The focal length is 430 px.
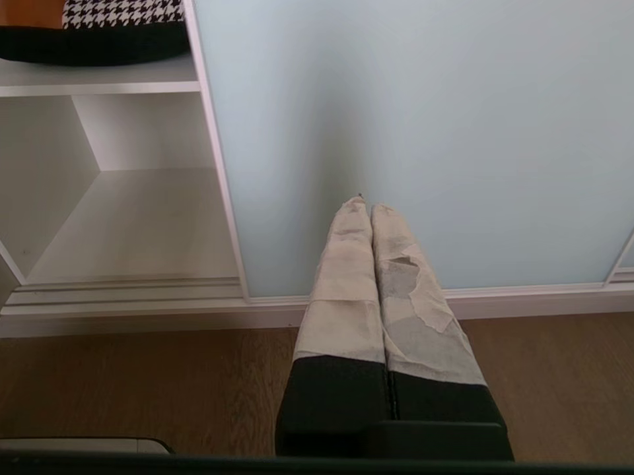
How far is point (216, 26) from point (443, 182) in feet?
1.375

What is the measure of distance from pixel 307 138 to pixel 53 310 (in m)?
0.662

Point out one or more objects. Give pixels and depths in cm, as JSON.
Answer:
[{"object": "door", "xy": [432, 132], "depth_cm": 65.8}, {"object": "wooden floor", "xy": [102, 389], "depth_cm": 84.8}]

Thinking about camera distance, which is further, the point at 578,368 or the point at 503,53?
the point at 578,368

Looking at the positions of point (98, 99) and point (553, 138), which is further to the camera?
point (98, 99)

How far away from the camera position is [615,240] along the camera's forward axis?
0.802m

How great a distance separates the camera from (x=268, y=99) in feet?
2.049

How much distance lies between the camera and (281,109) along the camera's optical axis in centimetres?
63.4

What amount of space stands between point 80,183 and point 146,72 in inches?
23.79

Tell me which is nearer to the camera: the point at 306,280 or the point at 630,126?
the point at 630,126

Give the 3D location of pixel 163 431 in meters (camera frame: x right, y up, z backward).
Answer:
(-0.281, -0.357, -0.789)

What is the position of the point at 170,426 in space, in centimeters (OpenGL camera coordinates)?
(-27.0, -35.1, -79.5)

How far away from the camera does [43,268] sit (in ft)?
3.236

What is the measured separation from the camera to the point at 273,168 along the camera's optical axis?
0.697 metres

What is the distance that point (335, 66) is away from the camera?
59.3 cm

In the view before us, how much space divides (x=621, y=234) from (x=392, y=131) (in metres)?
0.509

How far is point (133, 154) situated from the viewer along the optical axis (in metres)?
1.246

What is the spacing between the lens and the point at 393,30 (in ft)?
1.843
